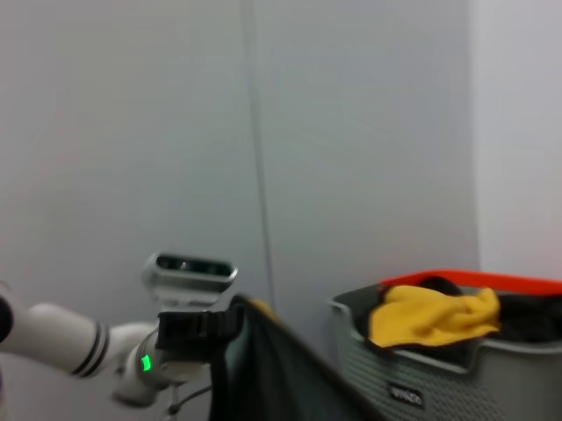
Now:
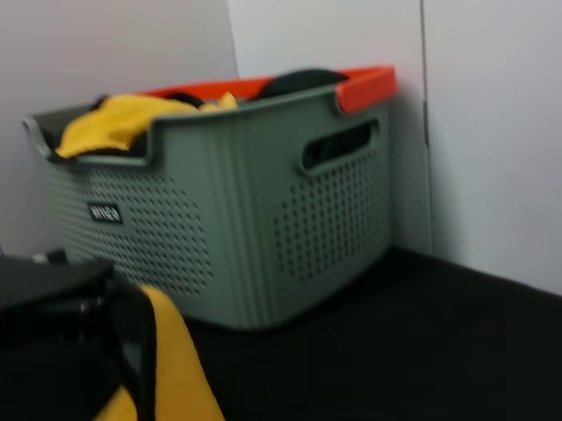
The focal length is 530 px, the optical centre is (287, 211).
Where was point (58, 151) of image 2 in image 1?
[371, 339]
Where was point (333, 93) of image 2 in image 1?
out of view
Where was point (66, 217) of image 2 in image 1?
[358, 384]
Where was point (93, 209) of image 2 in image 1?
[393, 388]
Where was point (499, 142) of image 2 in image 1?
out of view
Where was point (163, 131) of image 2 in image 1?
[485, 353]
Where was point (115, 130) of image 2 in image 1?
[416, 325]
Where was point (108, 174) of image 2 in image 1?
[418, 368]
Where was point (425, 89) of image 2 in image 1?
out of view
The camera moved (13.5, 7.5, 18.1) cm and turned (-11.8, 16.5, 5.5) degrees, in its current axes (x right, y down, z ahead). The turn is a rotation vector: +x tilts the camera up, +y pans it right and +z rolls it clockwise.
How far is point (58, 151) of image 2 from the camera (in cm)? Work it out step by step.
Same point in image 1: (371, 339)
Lens distortion: small
Without the rotation = (371, 339) rotated by (11.8, -16.5, -5.5) degrees = (223, 225)
Shift in x = 223 - 58 = 165 px
Pixels from centre = 223 - 287 = -64 px
Depth = (focal length * move right - pixels from centre * move ahead) / shift = (530 * 13.5 - (-64) * 18.1) / 165 = (7155 - (-1158.4)) / 165 = 8313.4 / 165 = 50.4 cm
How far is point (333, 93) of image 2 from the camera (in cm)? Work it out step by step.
Same point in image 1: out of view, so can't triangulate
Depth: about 43.6 cm
